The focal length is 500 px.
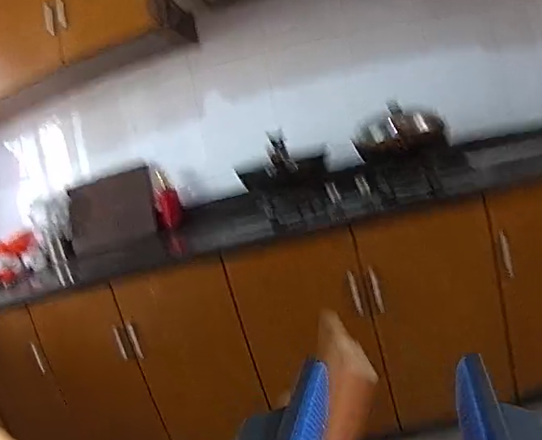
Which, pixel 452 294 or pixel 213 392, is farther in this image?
pixel 213 392

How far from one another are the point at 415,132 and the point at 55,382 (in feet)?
4.83

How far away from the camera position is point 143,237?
6.378ft

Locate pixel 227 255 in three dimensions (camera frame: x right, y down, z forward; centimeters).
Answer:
(-12.3, 9.7, 140.6)

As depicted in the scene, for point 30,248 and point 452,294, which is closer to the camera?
point 452,294

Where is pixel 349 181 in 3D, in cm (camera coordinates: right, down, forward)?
(25.7, -12.7, 162.4)

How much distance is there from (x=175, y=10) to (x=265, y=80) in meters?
0.45

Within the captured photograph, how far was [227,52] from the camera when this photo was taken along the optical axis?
189.4 cm

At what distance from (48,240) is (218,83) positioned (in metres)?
0.97

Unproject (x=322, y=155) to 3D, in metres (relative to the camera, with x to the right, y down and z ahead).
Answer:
(0.158, -0.201, 1.554)

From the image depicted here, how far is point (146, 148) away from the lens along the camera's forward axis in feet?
6.58

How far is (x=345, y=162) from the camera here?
73.59 inches

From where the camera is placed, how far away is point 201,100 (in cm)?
193.8

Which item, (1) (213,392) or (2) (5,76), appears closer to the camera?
(1) (213,392)

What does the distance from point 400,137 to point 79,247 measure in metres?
1.38

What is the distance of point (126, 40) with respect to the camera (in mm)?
1596

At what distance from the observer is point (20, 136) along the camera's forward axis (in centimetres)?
212.4

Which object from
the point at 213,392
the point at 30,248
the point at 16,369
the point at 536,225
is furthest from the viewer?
the point at 30,248

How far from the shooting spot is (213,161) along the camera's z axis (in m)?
1.96

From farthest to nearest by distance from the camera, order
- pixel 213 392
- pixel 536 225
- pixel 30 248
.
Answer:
1. pixel 30 248
2. pixel 213 392
3. pixel 536 225

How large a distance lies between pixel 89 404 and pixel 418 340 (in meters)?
1.13

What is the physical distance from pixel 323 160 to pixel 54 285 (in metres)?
0.98

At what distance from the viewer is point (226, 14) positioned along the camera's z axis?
1874 mm
